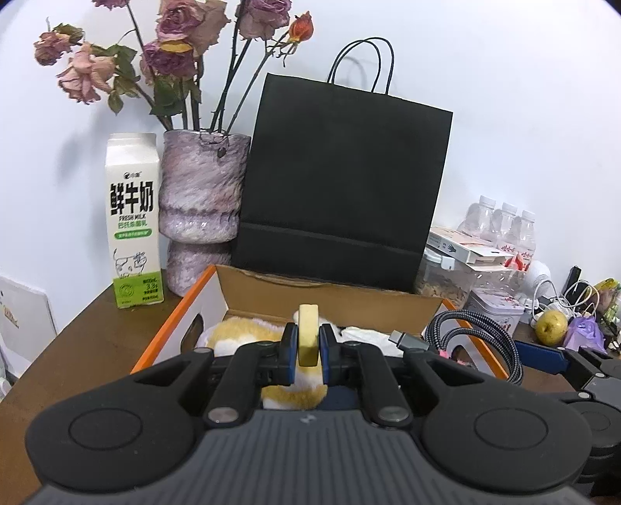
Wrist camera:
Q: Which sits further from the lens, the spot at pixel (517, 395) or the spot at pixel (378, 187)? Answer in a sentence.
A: Between the spot at pixel (378, 187) and the spot at pixel (517, 395), the greater distance from the camera belongs to the spot at pixel (378, 187).
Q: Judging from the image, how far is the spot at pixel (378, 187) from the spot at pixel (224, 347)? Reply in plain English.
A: Straight-line distance, the spot at pixel (378, 187) to the spot at pixel (224, 347): 10.6 inches.
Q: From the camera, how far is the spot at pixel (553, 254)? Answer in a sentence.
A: From the viewpoint of this photo, the spot at pixel (553, 254) is 20.5 inches away.
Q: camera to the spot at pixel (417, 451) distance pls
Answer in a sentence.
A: Along the camera's viewing axis, the spot at pixel (417, 451) is 1.8 inches out.
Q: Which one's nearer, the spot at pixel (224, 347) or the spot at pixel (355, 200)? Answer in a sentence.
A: From the camera's viewpoint, the closer of the spot at pixel (224, 347) and the spot at pixel (355, 200) is the spot at pixel (224, 347).
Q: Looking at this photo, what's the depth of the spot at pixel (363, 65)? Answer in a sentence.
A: The spot at pixel (363, 65) is at a depth of 15.5 inches.
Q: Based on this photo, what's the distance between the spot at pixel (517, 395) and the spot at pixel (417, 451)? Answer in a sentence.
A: The vector from the spot at pixel (517, 395) to the spot at pixel (417, 451) has a length of 1.4 inches.
